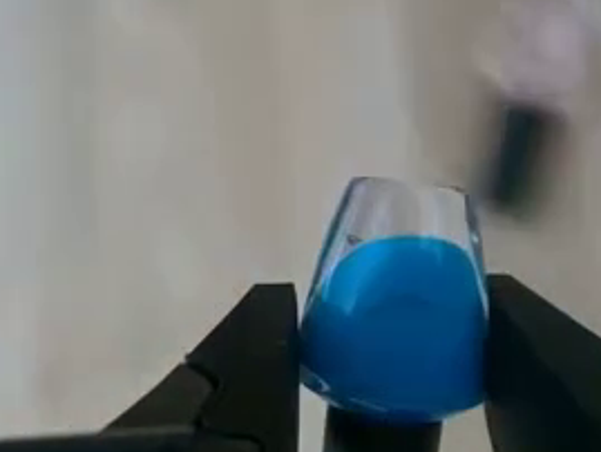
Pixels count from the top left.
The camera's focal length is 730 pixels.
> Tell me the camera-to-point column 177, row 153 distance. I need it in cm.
26.2
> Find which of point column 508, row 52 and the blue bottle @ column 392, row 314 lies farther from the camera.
point column 508, row 52
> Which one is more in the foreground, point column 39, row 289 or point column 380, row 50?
point column 380, row 50
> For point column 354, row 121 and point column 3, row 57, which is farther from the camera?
point column 3, row 57
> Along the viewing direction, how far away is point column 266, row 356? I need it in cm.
7.8
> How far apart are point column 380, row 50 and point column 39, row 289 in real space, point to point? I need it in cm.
18.1
